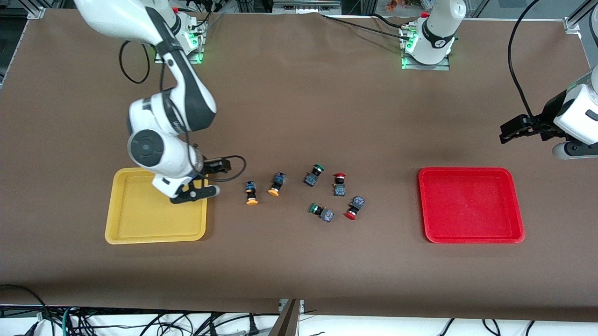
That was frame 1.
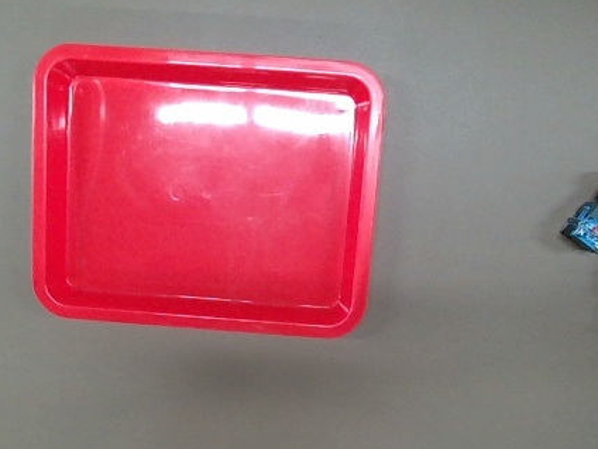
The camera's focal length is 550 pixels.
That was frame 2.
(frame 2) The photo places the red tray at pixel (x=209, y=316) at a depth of 0.542 m.
